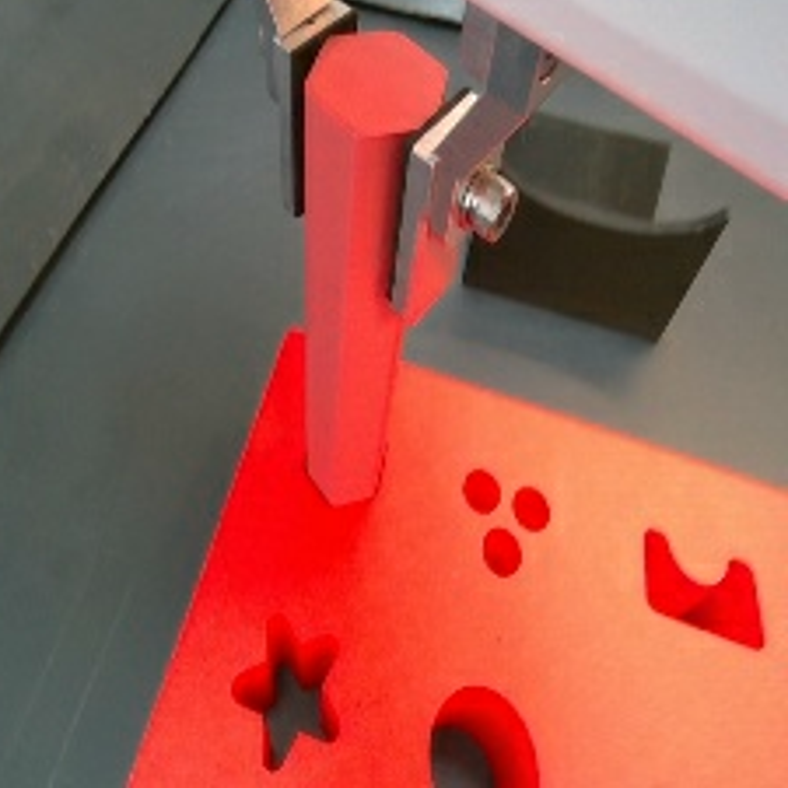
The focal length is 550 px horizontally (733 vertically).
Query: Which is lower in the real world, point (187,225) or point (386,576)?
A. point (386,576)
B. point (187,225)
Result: B. point (187,225)
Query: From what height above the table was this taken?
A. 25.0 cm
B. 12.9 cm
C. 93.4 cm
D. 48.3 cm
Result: A. 25.0 cm
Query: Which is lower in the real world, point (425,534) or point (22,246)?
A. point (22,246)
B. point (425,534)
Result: A. point (22,246)
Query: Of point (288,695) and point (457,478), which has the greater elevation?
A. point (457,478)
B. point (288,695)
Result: A. point (457,478)
